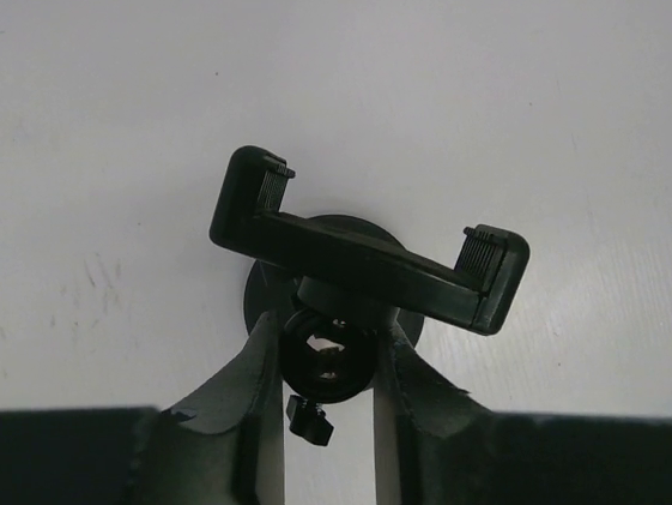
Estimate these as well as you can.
Quick one: depth of pixel (44, 317)?
Answer:
313 millimeters.
How far off is pixel (611, 332) from pixel (44, 317)?
Answer:
371 millimeters.
what is distance of pixel (500, 262) to the camera
Answer:
116 millimeters.
farther from camera: pixel (436, 114) or pixel (292, 254)?
Answer:
Pixel (436, 114).
Say whether pixel (211, 283) is located less than 190 millimeters from the camera that shot this. (Y/N)
Answer:
N.
